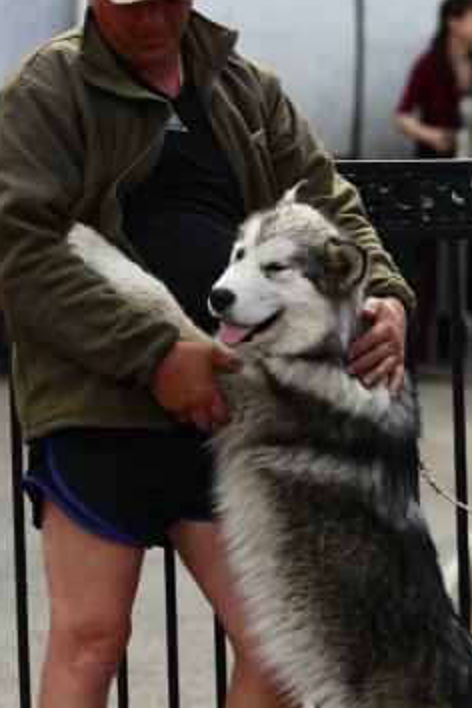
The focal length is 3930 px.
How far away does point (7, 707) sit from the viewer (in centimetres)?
1155

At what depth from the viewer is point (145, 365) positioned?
24.0 feet

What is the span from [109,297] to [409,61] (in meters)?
17.8

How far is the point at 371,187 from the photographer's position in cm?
854

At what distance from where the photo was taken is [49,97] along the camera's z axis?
7.50 metres

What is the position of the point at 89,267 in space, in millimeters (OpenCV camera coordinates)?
(-277, -164, 7412)

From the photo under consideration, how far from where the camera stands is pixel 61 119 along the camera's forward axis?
7496 mm

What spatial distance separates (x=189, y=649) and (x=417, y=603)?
17.3 ft

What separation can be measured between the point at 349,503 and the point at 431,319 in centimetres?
1592

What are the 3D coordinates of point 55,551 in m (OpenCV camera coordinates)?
(-0.35, 0.39, 7.71)

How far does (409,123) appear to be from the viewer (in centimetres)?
2301

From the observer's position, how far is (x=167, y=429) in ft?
25.0

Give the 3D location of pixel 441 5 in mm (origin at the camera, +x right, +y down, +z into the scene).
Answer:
(1258, -2142, 24122)

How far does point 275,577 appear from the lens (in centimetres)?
757

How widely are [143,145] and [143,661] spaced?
5.11 m

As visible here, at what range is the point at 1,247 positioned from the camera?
24.3 feet

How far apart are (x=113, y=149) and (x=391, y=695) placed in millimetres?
1178

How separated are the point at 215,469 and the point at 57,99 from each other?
2.56 ft
